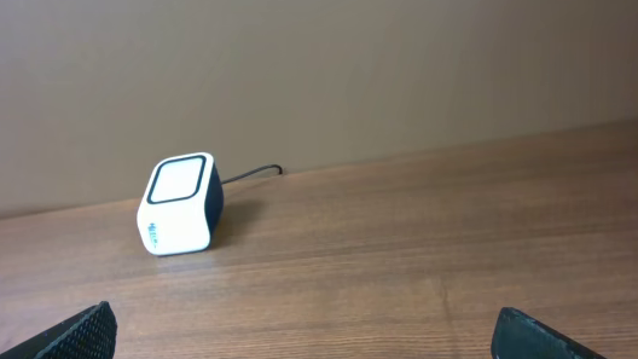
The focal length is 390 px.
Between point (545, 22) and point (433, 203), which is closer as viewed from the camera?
point (433, 203)

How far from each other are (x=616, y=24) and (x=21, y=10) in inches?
32.27

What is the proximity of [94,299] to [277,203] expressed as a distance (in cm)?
25.2

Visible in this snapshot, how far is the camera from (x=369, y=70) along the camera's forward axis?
0.563 m

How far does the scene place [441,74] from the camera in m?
0.561

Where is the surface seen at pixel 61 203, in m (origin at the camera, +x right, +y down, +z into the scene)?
(-0.474, 0.044, 0.697)

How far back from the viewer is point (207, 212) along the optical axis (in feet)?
1.557

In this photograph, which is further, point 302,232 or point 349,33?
point 349,33

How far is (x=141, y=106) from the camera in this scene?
0.605 m

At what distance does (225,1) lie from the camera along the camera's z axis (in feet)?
1.736

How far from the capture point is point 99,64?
57.7 centimetres

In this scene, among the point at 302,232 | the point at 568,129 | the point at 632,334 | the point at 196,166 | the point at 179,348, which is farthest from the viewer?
the point at 568,129

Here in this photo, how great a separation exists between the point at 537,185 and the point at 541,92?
173 millimetres

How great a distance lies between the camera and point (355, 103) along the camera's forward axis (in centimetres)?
58.6

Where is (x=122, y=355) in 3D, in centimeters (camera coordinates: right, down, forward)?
(-17.9, 16.1, 34.7)

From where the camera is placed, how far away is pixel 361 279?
38.1cm

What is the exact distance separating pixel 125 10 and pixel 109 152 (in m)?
0.234

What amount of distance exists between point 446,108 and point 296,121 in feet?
0.732

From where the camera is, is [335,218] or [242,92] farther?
[242,92]

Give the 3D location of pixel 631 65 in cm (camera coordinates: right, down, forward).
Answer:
(42.4, -15.5, 54.5)

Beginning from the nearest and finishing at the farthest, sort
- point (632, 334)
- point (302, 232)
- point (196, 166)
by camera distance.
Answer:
1. point (632, 334)
2. point (302, 232)
3. point (196, 166)

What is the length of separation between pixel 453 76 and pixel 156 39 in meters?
0.429

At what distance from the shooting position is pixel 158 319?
0.382m
